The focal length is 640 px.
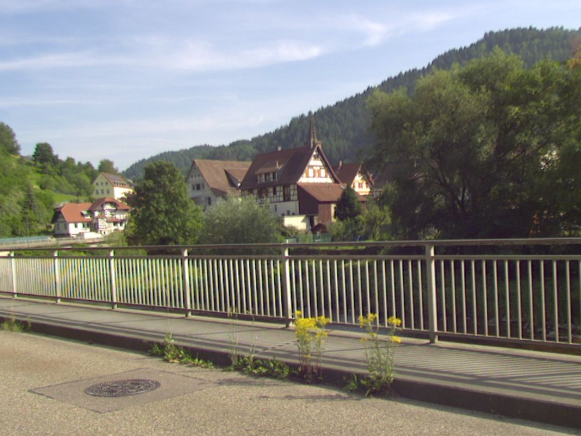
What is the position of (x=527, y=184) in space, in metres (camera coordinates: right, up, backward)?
(15.55, 2.09, -41.57)

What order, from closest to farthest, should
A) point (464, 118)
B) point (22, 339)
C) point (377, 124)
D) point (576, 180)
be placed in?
1. point (22, 339)
2. point (576, 180)
3. point (464, 118)
4. point (377, 124)

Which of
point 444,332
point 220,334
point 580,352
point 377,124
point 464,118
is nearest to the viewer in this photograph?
point 580,352

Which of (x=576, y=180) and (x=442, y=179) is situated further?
(x=442, y=179)

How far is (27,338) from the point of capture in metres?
10.6

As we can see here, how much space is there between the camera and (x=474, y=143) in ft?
138

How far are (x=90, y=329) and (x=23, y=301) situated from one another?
19.0 feet

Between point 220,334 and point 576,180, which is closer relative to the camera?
point 220,334

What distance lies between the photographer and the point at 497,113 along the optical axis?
147ft

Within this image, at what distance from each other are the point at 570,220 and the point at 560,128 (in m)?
6.28

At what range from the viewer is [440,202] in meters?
56.2

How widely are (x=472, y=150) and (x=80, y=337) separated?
120 feet

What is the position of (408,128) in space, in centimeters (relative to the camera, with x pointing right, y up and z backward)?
(854, 622, -4602)

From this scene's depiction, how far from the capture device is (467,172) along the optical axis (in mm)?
43145

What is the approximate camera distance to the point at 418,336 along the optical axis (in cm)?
767

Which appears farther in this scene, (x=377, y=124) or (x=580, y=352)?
(x=377, y=124)

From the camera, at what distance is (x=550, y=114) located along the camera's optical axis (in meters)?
44.8

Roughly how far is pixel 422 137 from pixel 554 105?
976 centimetres

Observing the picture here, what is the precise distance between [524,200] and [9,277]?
3740cm

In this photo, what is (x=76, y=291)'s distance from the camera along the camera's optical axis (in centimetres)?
1323

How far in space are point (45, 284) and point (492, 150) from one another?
114ft

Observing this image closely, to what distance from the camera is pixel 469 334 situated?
705cm

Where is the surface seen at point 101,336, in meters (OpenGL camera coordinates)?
(-2.85, -1.76, -9.64)
